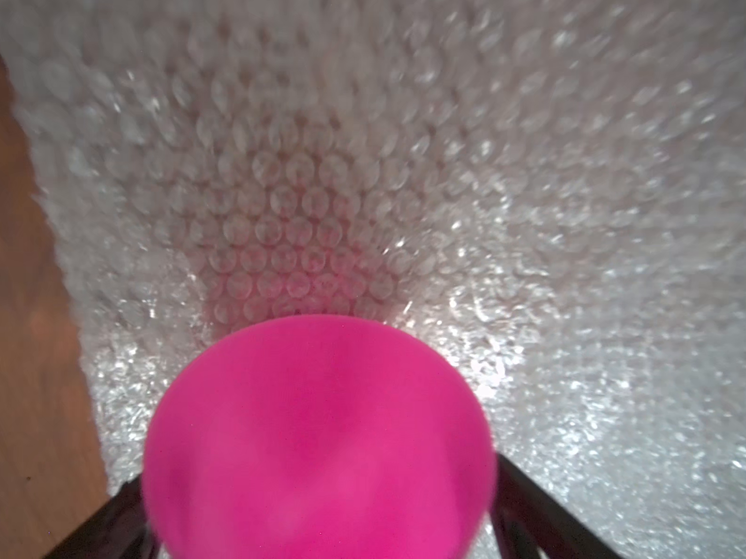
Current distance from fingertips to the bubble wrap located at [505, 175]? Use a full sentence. From the end effector fingertips to the bubble wrap located at [505, 175] it is 4.0 in.
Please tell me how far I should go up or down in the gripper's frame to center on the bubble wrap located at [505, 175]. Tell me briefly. You'd move 2.8 in up.
